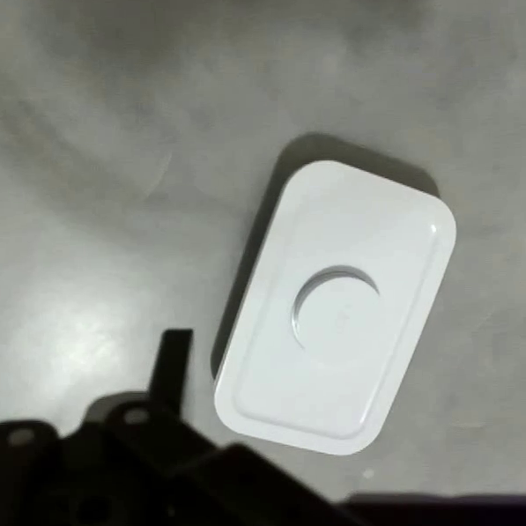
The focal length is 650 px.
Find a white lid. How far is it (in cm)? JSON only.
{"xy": [356, 248], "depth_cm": 35.5}
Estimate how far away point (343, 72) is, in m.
0.361
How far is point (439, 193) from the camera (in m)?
0.389
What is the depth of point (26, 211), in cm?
34.6
